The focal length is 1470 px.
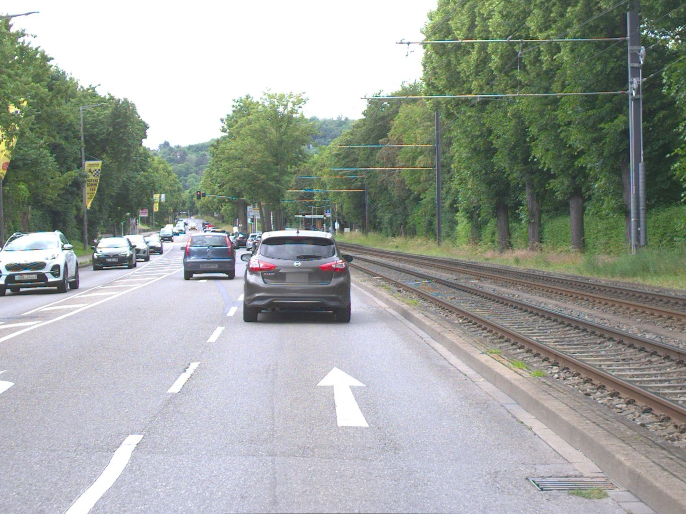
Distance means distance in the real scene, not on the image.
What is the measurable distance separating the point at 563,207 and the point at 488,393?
5478 cm

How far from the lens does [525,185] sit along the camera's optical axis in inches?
2882

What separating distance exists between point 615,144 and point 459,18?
25.2 m

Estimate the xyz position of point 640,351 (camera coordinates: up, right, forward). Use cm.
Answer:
(-128, 405, 2004)

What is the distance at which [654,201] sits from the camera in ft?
153

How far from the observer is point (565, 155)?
57740 millimetres

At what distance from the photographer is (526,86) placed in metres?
64.9

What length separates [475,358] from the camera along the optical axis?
1684 cm

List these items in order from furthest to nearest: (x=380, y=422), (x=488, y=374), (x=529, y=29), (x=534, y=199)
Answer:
(x=534, y=199) → (x=529, y=29) → (x=488, y=374) → (x=380, y=422)

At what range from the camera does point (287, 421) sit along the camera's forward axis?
11779 millimetres

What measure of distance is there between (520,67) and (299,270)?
140 feet

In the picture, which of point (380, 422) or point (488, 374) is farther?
point (488, 374)

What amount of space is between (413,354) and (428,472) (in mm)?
8939

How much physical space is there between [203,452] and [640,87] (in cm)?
4113

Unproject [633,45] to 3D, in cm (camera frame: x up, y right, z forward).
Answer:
(718, 989, 5013)

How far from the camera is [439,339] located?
20716mm

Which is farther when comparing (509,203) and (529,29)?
(509,203)

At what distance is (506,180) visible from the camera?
73.7 meters

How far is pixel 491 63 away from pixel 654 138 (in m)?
19.8

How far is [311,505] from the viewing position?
813 centimetres

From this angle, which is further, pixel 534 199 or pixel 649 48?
pixel 534 199

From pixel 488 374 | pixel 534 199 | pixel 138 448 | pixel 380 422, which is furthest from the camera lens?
pixel 534 199

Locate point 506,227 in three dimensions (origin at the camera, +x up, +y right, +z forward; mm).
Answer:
(1592, 8725, 78662)
